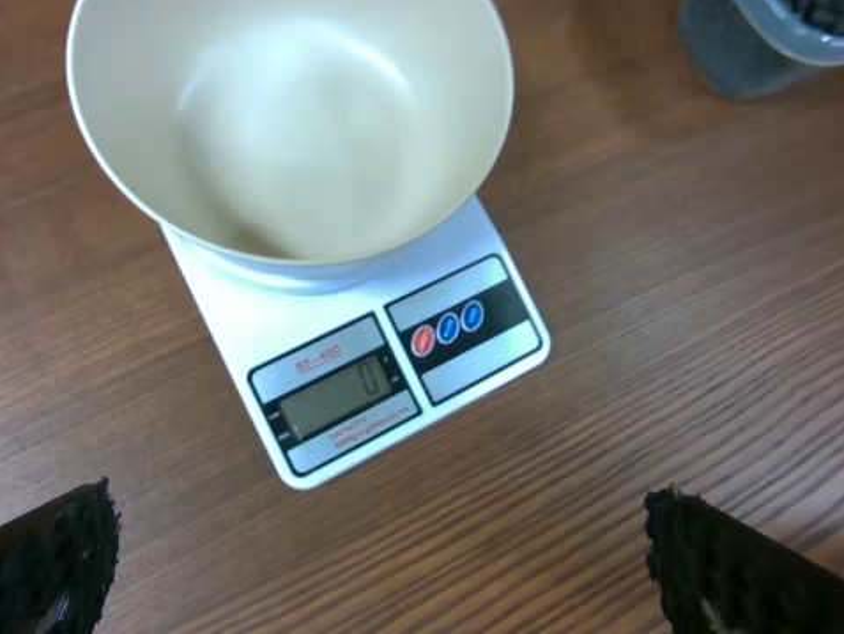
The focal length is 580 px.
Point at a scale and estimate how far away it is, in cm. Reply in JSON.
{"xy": [365, 351], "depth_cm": 27.9}
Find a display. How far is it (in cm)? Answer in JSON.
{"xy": [352, 386], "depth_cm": 27.7}
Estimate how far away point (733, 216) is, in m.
0.352
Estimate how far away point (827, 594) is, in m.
0.063
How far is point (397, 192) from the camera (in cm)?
27.9
